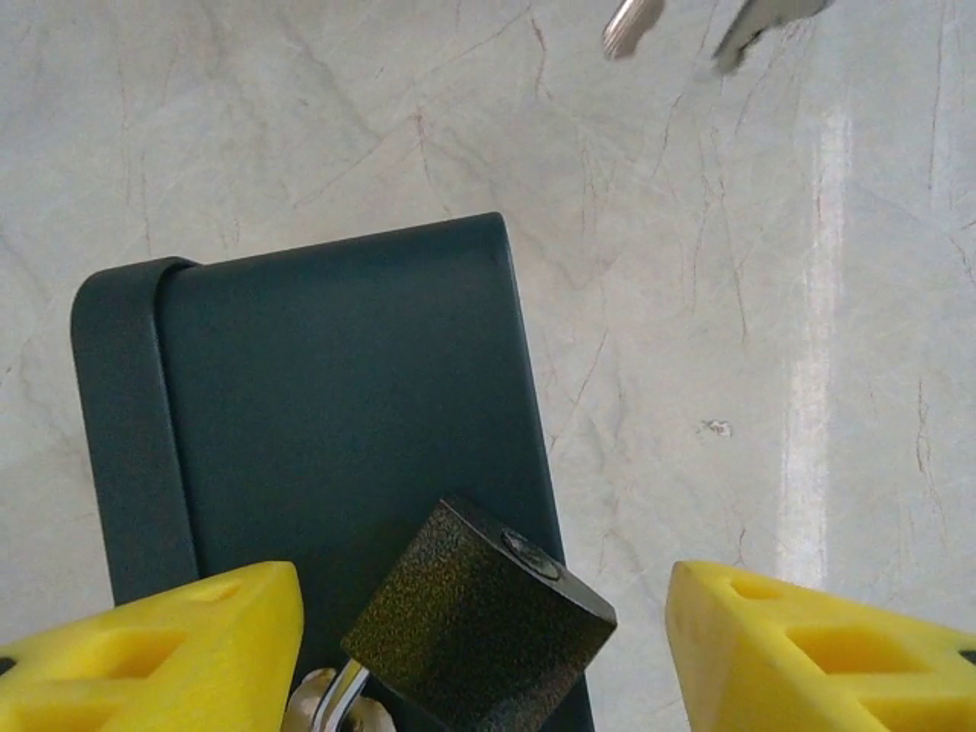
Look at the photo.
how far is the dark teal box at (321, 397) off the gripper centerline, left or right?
27 millimeters left
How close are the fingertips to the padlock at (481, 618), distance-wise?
9 millimeters
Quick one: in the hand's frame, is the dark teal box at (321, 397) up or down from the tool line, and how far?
24 millimeters up
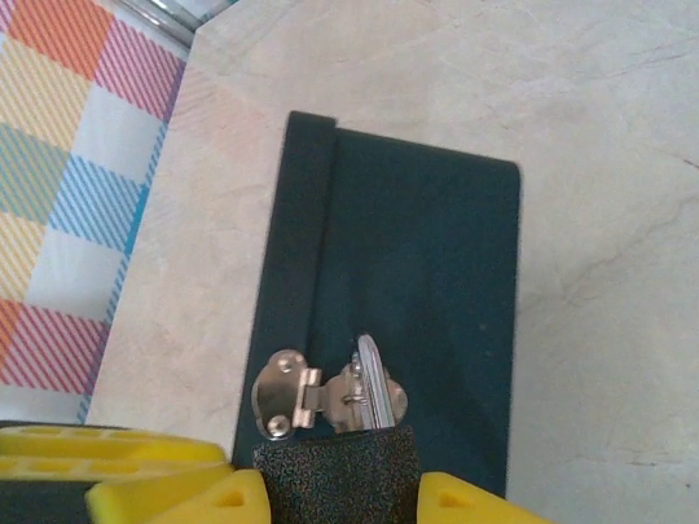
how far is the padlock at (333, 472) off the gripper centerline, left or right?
2 millimeters left
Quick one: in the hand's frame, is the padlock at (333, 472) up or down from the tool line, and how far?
6 millimeters up
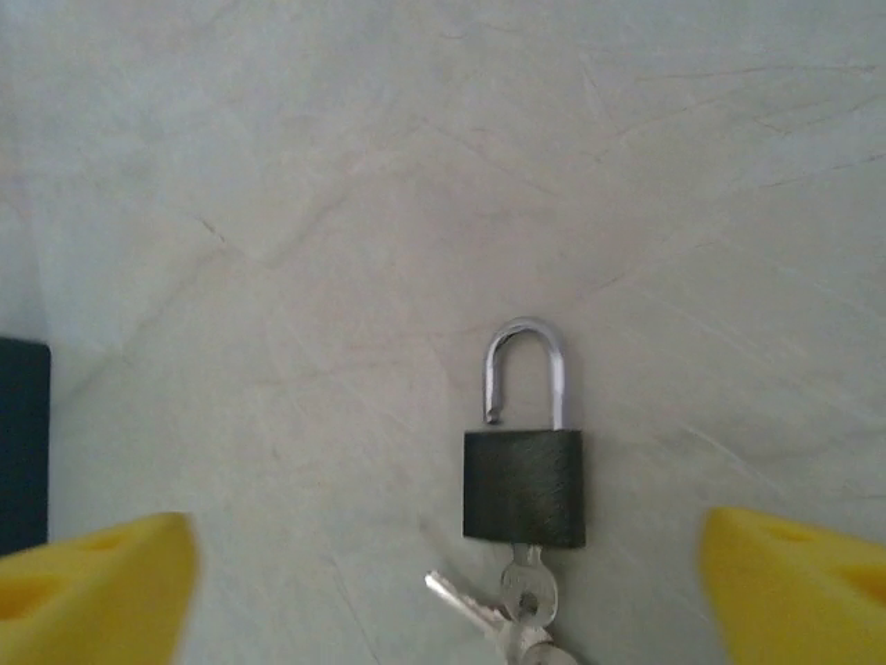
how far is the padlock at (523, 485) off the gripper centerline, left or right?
21 millimeters right
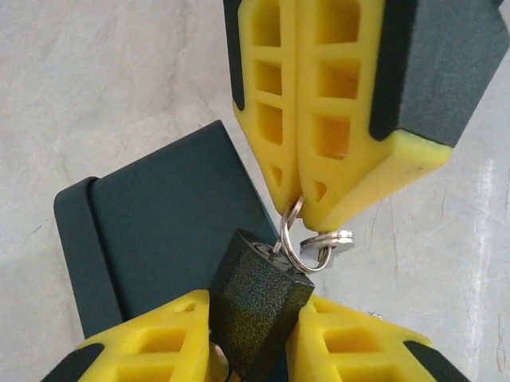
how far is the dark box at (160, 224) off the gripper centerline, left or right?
33 millimeters left
